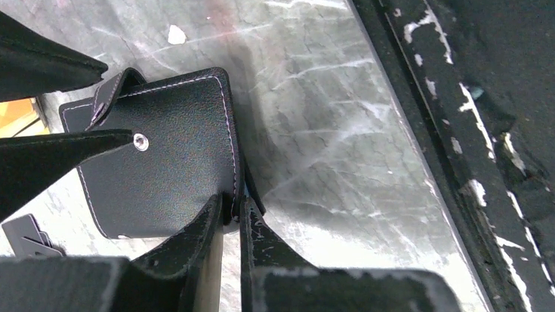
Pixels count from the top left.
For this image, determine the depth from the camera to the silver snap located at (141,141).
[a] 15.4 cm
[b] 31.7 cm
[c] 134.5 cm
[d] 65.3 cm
[a] 15.4 cm
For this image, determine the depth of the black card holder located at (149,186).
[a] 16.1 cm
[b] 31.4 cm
[a] 16.1 cm
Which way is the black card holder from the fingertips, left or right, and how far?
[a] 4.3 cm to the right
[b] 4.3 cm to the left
[b] 4.3 cm to the left
